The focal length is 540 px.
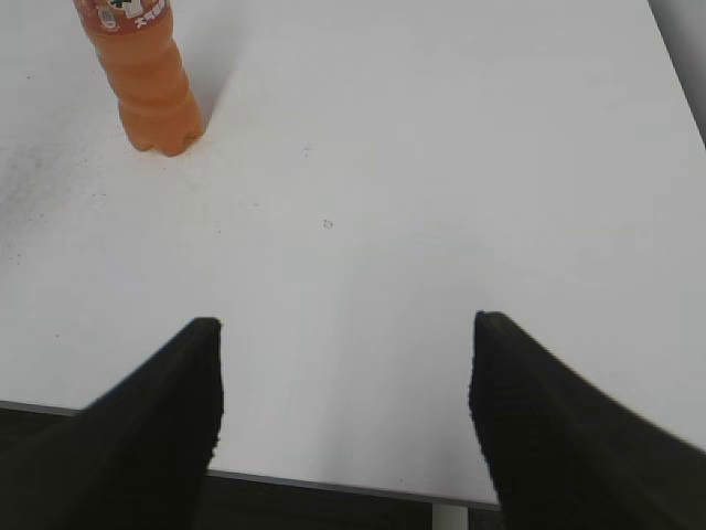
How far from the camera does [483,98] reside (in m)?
0.537

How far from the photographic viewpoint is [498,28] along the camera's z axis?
608 mm

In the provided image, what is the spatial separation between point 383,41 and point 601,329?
37.1 centimetres

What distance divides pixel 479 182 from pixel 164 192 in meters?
0.266

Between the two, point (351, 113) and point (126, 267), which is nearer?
point (126, 267)

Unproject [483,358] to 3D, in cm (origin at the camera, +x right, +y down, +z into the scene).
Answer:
(2.6, 2.3, 11.1)

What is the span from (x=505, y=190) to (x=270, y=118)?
0.735 feet

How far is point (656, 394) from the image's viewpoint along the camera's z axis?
364 millimetres

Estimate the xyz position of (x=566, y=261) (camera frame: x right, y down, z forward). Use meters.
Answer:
(0.165, 0.013, 0.425)

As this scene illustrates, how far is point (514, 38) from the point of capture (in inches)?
23.53

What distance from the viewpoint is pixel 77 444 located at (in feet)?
0.239

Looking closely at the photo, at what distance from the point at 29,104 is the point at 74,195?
0.130 metres

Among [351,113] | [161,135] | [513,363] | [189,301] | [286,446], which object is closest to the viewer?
[513,363]

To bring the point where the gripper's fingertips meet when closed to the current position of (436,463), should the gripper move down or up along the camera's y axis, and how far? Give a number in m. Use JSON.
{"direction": "down", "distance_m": 0.108}

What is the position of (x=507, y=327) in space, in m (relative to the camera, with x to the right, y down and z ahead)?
(0.031, 0.017, 0.110)

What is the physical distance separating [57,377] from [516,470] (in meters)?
0.343

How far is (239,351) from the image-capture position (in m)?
0.369

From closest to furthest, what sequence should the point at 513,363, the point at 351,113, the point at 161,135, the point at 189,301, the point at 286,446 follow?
the point at 513,363 < the point at 286,446 < the point at 189,301 < the point at 161,135 < the point at 351,113

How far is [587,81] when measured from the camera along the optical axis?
0.558 meters

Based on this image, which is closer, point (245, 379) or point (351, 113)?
point (245, 379)

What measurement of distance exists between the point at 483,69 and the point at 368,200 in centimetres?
21.8

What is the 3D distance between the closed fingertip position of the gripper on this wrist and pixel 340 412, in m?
0.242

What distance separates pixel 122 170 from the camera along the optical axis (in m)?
0.460

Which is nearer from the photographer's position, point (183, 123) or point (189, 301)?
point (189, 301)

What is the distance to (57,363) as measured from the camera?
359mm

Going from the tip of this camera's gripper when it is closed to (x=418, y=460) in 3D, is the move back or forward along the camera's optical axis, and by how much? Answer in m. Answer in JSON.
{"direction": "forward", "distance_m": 0.212}

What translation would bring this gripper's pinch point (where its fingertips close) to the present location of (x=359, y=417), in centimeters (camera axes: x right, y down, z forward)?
(0.3, 8.5, 22.6)
